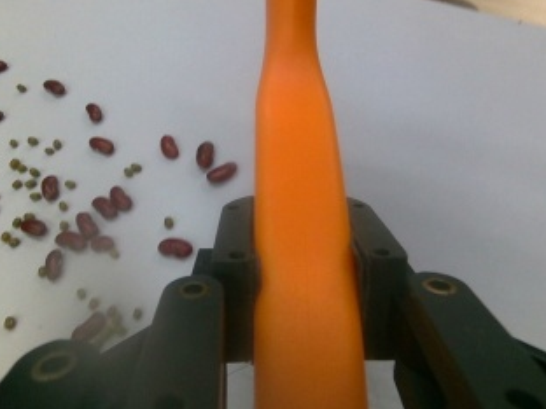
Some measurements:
From the viewpoint of this photo, the orange handle near (305, 214) is 0.086m away.
The orange handle near (305, 214) and the surface at (188, 123) are 0.148m apart.
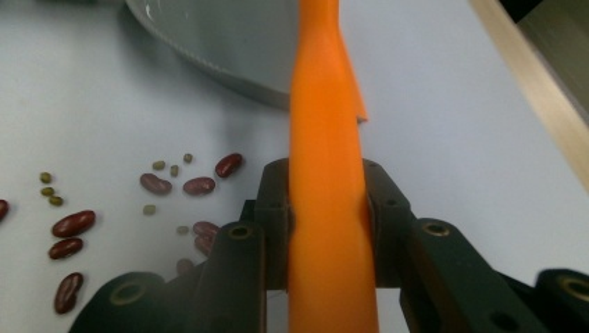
From the viewpoint of this photo, the surface at (111, 246) is 0.131m away.
The surface at (111, 246) and the small brush near (327, 172) are 0.110m apart.
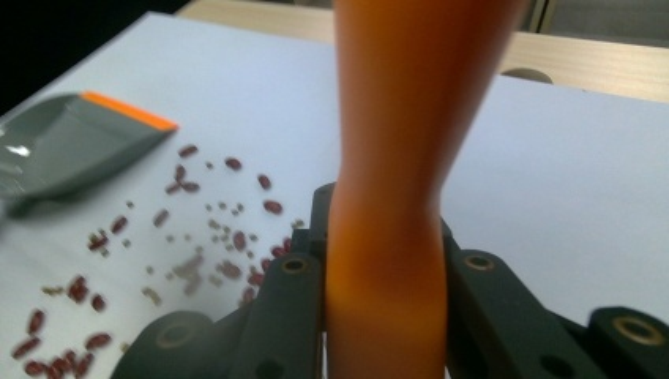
From the viewpoint of this photo, the dustpan near (71, 142) is 0.367m away.
The surface at (475, 330) and the beans near (193, 283) are 0.221m apart.
